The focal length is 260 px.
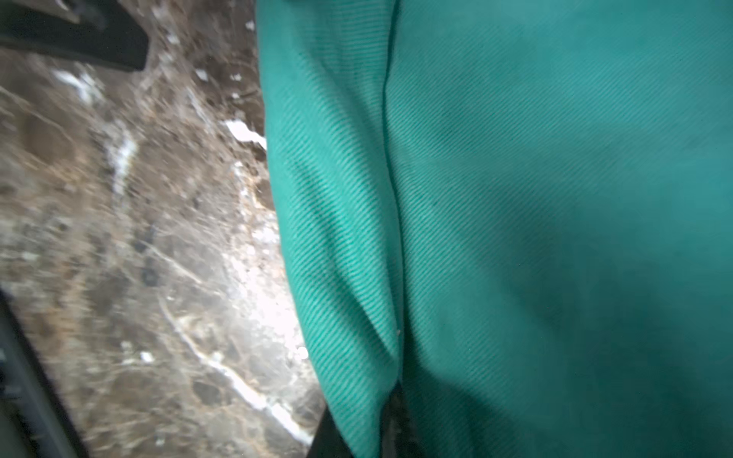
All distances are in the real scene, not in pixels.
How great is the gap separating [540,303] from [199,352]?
0.140 m

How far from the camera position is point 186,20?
0.439 ft

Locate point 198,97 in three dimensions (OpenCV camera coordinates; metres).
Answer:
(-0.082, -0.063, 0.128)

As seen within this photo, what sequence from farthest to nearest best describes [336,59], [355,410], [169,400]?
1. [169,400]
2. [336,59]
3. [355,410]

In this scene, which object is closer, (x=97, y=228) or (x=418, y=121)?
(x=418, y=121)

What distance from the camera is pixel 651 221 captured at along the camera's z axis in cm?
8.8

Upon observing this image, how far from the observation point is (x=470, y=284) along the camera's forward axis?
0.291ft

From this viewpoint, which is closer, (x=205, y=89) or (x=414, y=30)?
(x=414, y=30)

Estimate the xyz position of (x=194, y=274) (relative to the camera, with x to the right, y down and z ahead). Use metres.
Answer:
(-0.078, 0.018, 0.120)

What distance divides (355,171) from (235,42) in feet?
0.361

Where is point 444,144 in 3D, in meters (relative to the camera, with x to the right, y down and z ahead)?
(0.031, -0.031, 0.095)

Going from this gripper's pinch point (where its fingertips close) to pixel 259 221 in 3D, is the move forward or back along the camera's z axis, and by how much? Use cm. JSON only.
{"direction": "forward", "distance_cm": 2.4}

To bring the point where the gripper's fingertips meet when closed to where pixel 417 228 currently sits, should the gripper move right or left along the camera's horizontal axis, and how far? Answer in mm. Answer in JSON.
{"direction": "right", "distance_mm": 19}

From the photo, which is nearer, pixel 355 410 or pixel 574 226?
pixel 355 410

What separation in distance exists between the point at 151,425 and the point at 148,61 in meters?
0.164

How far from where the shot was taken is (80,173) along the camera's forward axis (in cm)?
12.9

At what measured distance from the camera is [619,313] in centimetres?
8.9

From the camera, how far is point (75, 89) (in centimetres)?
13.4

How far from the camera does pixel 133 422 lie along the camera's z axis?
114mm

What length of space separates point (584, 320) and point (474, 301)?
0.040 meters

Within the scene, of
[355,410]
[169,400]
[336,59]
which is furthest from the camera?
[169,400]

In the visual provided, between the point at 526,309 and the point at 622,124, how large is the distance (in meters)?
0.071

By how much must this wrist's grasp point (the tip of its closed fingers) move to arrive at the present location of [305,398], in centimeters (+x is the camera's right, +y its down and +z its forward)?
(-2.4, 1.4, 1.2)

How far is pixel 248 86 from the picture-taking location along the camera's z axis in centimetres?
12.7

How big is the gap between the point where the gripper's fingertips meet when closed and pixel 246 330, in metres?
0.056

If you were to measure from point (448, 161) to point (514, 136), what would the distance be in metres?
0.026

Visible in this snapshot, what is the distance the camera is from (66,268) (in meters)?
0.124
